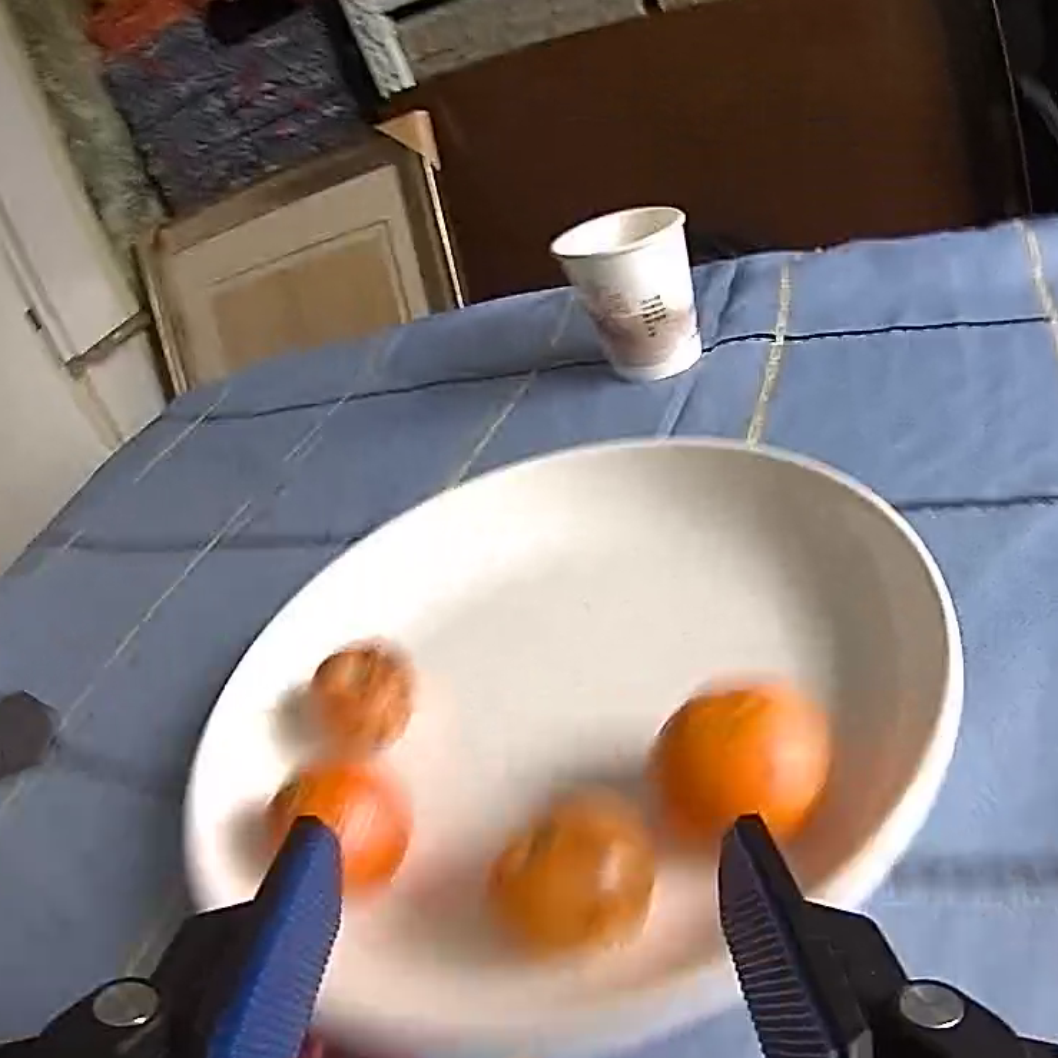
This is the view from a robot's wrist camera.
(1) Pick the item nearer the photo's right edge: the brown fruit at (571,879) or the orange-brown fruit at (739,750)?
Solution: the orange-brown fruit
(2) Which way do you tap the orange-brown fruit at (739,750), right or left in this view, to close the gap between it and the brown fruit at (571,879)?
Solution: left
